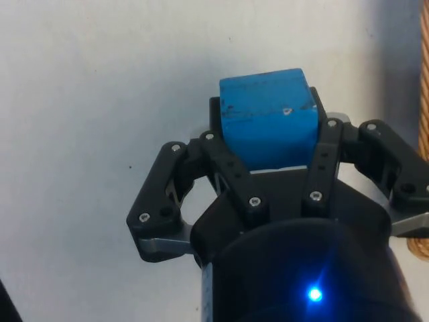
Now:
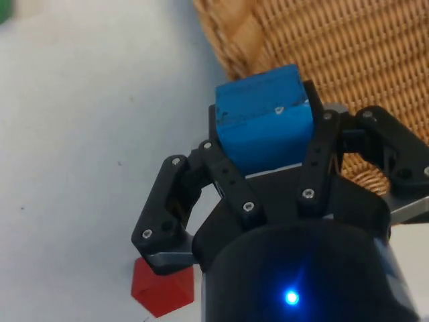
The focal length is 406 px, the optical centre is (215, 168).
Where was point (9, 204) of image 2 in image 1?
[118, 161]
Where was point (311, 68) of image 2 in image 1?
out of view
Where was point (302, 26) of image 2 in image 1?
out of view
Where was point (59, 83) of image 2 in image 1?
[224, 47]
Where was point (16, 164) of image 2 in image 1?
[144, 121]
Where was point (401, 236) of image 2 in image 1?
out of view
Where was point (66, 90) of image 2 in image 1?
[226, 56]
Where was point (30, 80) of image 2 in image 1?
[197, 38]
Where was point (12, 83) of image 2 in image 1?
[178, 37]
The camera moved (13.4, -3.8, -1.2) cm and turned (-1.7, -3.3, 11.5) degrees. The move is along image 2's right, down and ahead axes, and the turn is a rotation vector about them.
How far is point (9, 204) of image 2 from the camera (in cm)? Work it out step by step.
In image 1: (118, 161)
Lens distortion: small
With the camera's turn undone = (118, 161) rotated by (1.7, 3.3, -11.5) degrees = (142, 166)
Shift in x = 142 - 9 = 133 px
Pixels from centre = 142 - 215 = -73 px
Depth = (focal length · move right - pixels from centre · move ahead) / shift = (406 · 13.4 - (-73) · (-1.2)) / 133 = (5440.4 - 87.6) / 133 = 5352.8 / 133 = 40.2 cm
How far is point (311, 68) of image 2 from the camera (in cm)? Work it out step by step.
In image 1: out of view, so can't triangulate
Estimated depth ≈ 33.3 cm
